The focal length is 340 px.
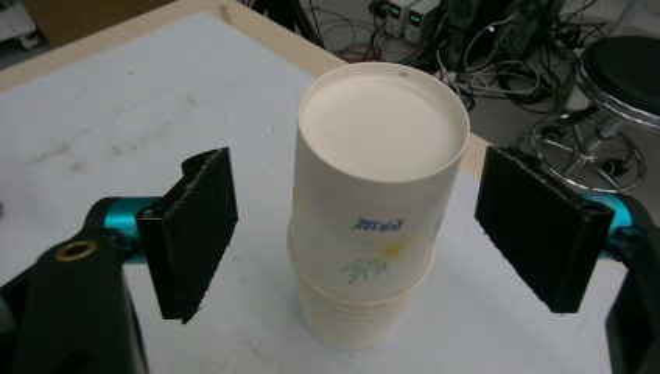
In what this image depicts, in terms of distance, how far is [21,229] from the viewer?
0.292 m

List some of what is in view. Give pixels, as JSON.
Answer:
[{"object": "top cup", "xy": [380, 183]}]

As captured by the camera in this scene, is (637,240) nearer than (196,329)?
Yes

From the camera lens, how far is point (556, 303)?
7.7 cm

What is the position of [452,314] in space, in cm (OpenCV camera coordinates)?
(9.2, 9.6, 25.3)

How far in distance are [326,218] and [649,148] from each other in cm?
160.4

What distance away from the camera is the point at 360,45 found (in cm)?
161.9

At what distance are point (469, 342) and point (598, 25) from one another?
1.984 m

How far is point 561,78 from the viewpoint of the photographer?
1.452m

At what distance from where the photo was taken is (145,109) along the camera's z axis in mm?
380

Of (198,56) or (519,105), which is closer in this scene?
(198,56)

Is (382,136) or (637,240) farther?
(382,136)

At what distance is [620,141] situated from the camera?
1053mm

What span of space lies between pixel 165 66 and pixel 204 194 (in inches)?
16.24

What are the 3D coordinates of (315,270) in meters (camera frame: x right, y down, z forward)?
(-0.006, 0.037, 0.150)

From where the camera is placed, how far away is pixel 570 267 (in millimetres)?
73

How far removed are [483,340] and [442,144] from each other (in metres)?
0.191

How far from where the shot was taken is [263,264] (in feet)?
0.903
